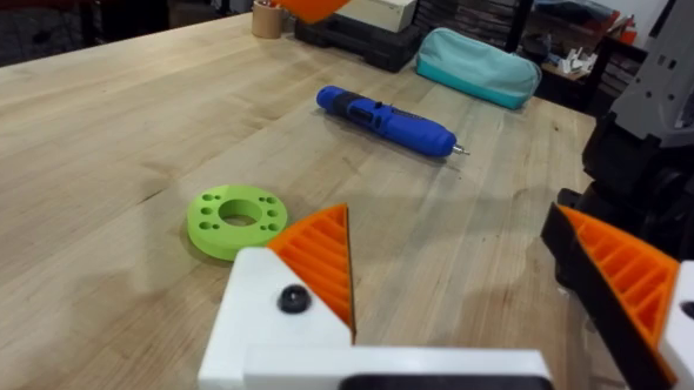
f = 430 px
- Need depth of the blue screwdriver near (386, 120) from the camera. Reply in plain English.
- Seen from the camera, the blue screwdriver near (386, 120) lies at a depth of 57.8 cm.
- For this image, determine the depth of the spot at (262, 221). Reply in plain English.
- From the viewpoint of this photo, the spot at (262, 221) is 37.7 cm away.
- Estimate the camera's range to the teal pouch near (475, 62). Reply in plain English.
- The distance from the camera to the teal pouch near (475, 62) is 81.3 cm.
